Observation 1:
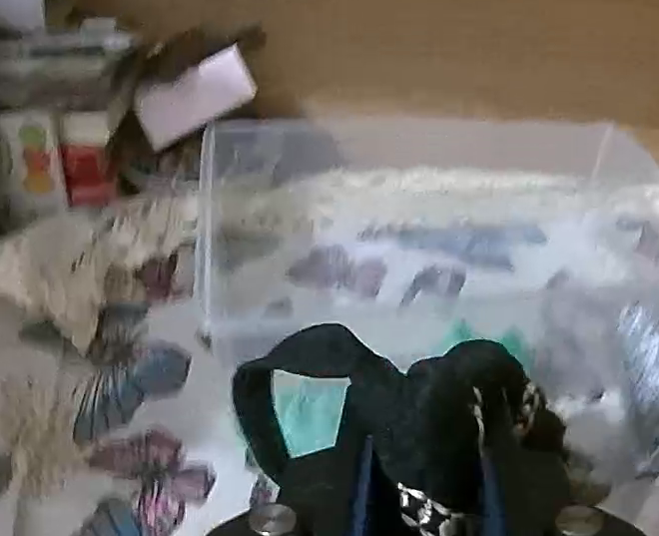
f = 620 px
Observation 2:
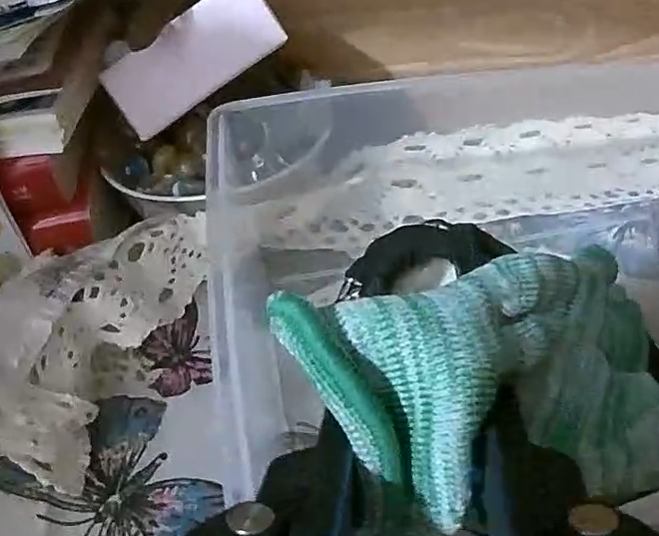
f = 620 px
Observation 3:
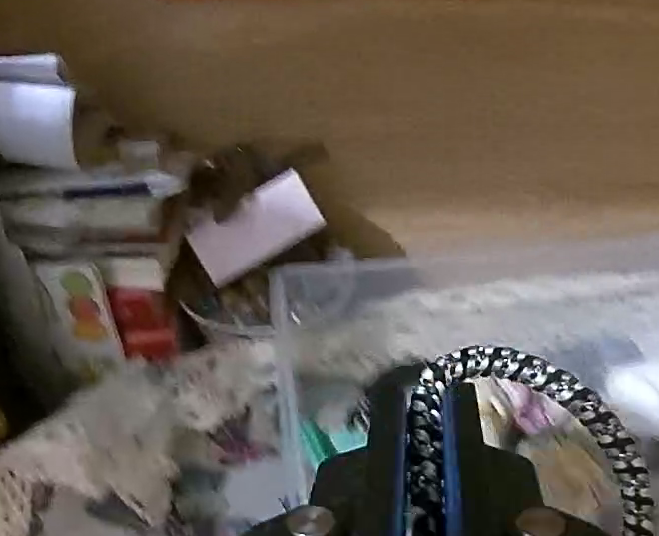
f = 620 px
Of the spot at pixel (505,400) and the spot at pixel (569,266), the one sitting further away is the spot at pixel (569,266).
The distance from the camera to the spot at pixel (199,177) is 336 millimetres.
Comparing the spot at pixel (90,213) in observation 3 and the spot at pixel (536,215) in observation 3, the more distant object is the spot at pixel (536,215) in observation 3.
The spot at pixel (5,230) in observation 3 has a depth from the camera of 260 millimetres.
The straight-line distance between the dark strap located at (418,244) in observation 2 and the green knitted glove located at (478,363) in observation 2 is 91 millimetres.
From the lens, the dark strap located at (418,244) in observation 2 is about 191 millimetres away.
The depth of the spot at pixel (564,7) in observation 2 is 306 millimetres.
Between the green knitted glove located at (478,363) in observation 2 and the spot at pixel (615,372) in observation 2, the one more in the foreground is the green knitted glove located at (478,363) in observation 2.
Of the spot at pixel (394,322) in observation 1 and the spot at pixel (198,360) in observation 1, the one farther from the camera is the spot at pixel (198,360) in observation 1.
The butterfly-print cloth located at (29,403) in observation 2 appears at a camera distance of 172 millimetres.
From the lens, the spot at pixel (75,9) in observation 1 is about 360 millimetres away.
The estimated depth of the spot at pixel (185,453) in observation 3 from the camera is 292 millimetres.
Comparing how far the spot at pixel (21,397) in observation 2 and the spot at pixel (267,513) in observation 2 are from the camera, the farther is the spot at pixel (21,397) in observation 2.
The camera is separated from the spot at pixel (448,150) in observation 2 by 280 millimetres.
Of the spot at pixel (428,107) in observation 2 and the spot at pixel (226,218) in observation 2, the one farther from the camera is the spot at pixel (428,107) in observation 2.
